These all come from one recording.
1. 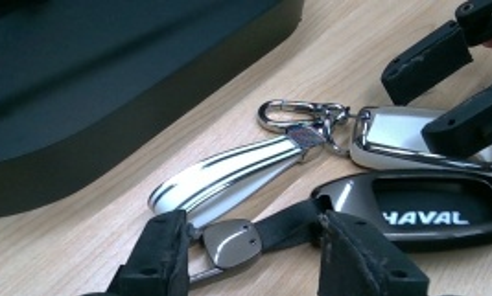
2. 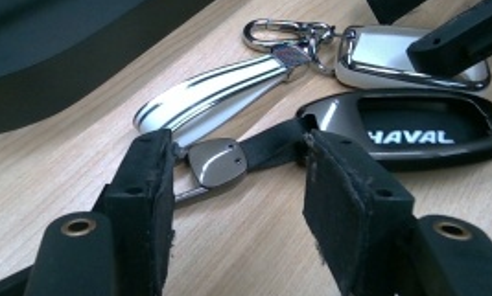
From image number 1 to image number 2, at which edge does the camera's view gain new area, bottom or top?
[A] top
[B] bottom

B

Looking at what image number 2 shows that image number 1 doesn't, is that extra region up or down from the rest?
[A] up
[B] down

B

